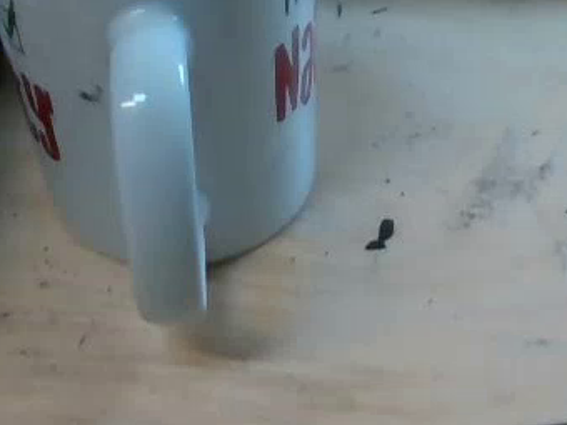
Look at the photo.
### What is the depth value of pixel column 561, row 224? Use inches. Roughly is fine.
11 inches, roughly.

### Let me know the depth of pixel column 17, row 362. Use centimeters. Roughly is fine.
Somewhere near 26 centimeters.

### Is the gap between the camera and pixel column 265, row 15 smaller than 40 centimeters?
yes

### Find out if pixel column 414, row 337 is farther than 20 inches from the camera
no

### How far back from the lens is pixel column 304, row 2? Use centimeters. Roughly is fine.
Around 25 centimeters.

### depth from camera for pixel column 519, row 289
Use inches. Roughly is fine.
11 inches from the camera.

